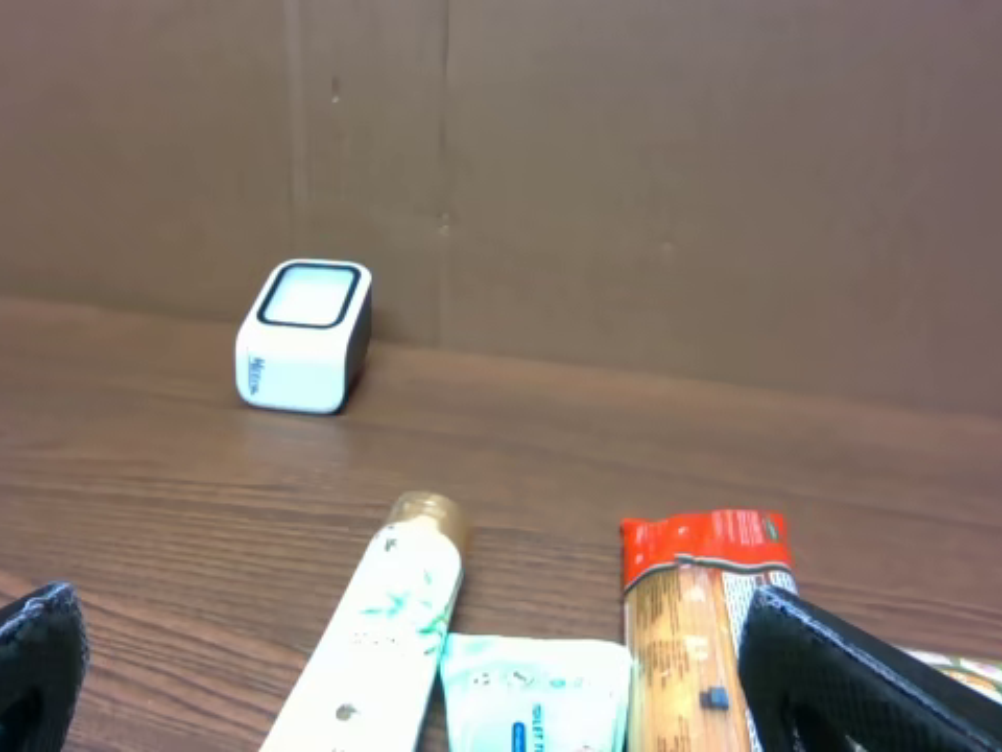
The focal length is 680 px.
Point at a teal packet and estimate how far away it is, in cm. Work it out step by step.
Location: (533, 690)
Endpoints: (445, 692), (629, 692)
Size in pixels = 629 - 445 = 184 px
True size ≈ 7.5 cm
Distance = focal length · true size / size in pixels = 680 · 7.5 / 184 = 27.7 cm
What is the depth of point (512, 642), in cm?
30.0
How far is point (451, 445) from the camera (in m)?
0.493
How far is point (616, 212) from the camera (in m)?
0.564
